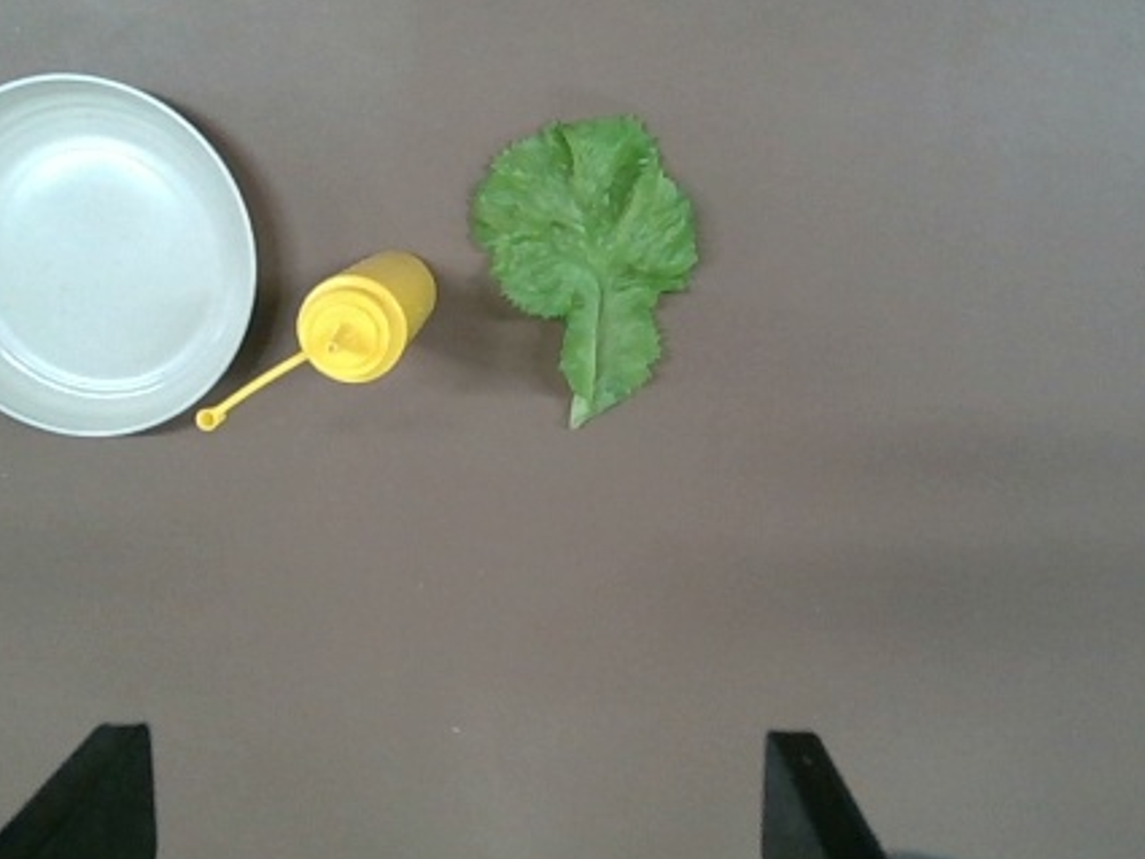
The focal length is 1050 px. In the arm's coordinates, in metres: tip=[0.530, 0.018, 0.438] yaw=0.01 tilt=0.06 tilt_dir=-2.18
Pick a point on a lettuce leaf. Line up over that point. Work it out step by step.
Lettuce leaf: pixel (580, 222)
Spot straight below the gripper: (538, 353)
Error right in the picture ≈ 0.024 m
Error up in the picture ≈ 0.074 m
Picture right, in the arm's axes = (cos(yaw), sin(yaw)) = (cos(0.01), sin(0.01)) = (1.000, 0.010)
Picture up, in the arm's axes = (-sin(yaw), cos(yaw)) = (-0.010, 1.000)
Move = error right × picture right + error up × picture up = 0.024 × (1.000, 0.010) + 0.074 × (-0.010, 1.000) = (0.023, 0.074) m
New position = tip + move = (0.530, 0.018) + (0.023, 0.074) = (0.553, 0.092) m
Length of the move = √(0.023² + 0.074²) = 0.077 m
Lined up before the move (within 0.02 m)? 0.077 ≥ 0.02, so no
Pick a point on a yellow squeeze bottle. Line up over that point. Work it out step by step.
Yellow squeeze bottle: pixel (359, 319)
Spot straight below the gripper: (538, 353)
Error right in the picture ≈ -0.071 m
Error up in the picture ≈ 0.038 m
Picture right, in the arm's axes = (cos(yaw), sin(yaw)) = (cos(0.01), sin(0.01)) = (1.000, 0.010)
Picture up, in the arm's axes = (-sin(yaw), cos(yaw)) = (-0.010, 1.000)
Move = error right × picture right + error up × picture up = -0.071 × (1.000, 0.010) + 0.038 × (-0.010, 1.000) = (-0.071, 0.037) m
New position = tip + move = (0.530, 0.018) + (-0.071, 0.037) = (0.459, 0.055) m
Length of the move = √((-0.071)² + 0.037²) = 0.080 m
Lined up before the move (within 0.02 m)? 0.080 ≥ 0.02, so no
